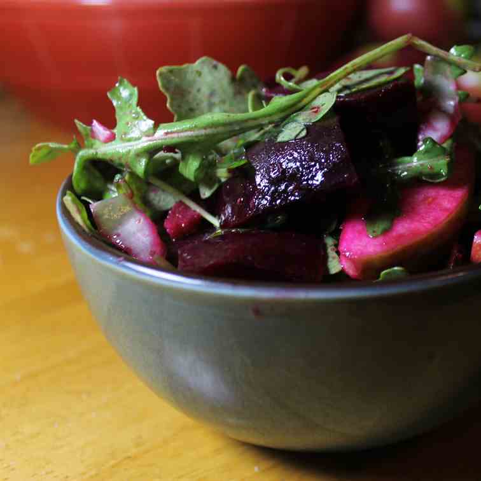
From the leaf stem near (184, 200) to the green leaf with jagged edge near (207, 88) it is 39 mm.
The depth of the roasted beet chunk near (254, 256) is 239 mm.
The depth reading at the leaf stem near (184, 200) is 267 mm.
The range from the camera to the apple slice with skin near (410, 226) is 251 mm.
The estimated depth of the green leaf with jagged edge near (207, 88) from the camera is 289 mm.
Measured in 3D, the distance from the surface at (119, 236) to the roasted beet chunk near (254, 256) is 42 mm.
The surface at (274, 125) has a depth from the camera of 271 mm.
